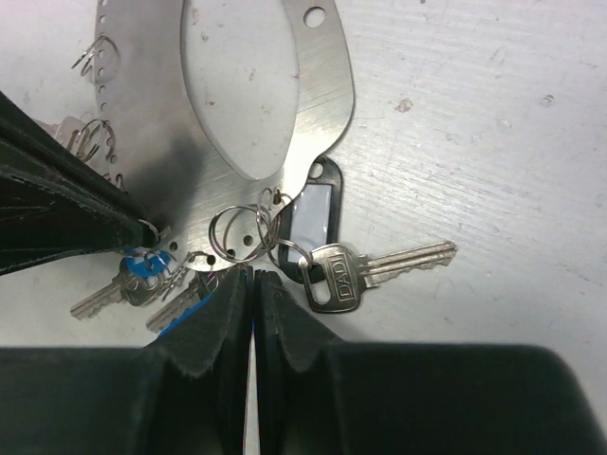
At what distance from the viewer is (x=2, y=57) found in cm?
22.8

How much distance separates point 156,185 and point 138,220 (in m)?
0.023

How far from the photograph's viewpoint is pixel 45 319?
0.196 metres

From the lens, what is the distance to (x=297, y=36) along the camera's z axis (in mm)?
167

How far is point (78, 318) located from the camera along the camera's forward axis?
189 mm

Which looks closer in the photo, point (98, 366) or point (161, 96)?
point (98, 366)

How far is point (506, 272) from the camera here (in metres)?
0.135

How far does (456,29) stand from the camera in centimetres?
14.8

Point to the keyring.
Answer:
(318, 94)

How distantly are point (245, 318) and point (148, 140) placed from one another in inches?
4.50

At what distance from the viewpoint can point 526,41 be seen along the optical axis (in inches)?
5.53

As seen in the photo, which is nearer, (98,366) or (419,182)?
(98,366)

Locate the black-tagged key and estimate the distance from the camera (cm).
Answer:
[356,271], 14.9 cm

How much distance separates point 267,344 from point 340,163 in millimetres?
85

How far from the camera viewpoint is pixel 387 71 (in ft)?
0.505

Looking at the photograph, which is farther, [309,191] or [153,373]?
[309,191]

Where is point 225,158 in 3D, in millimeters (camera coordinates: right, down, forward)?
(-33, -29, 172)

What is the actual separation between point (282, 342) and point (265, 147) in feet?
0.336

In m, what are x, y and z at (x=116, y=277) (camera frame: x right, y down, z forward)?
(-0.087, 0.023, 0.183)
